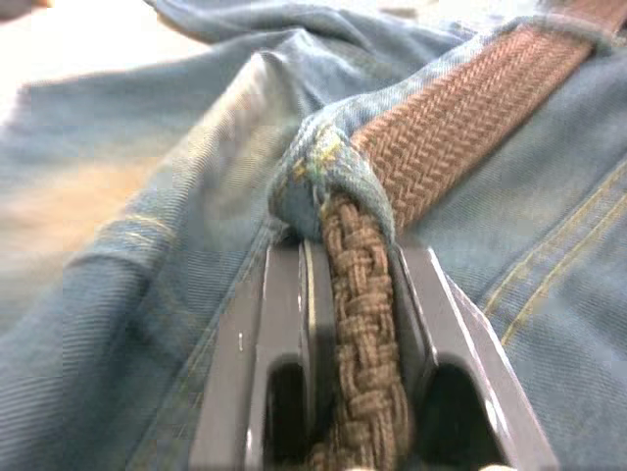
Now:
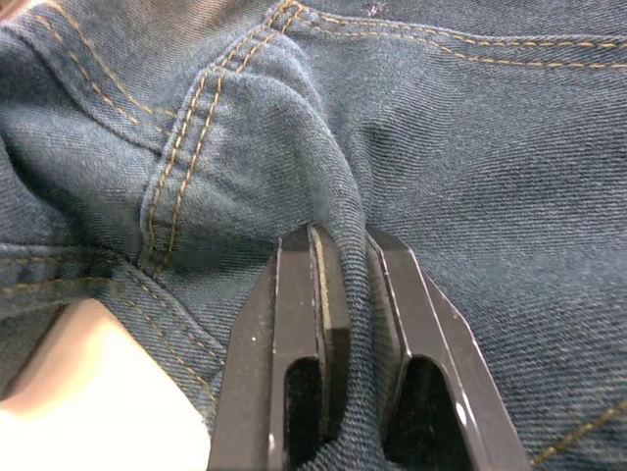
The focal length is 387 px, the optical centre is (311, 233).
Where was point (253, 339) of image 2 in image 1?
on the gripper
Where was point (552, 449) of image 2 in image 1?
out of view
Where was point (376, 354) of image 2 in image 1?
on the gripper
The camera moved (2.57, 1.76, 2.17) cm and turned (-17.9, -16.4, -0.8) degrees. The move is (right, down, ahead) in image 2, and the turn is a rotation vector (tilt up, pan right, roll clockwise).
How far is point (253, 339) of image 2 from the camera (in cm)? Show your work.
In image 1: it moves with the camera, so can't triangulate
Estimated depth ≈ 6.1 cm
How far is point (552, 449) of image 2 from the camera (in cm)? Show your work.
In image 1: out of view, so can't triangulate
Estimated depth ≈ 6.5 cm
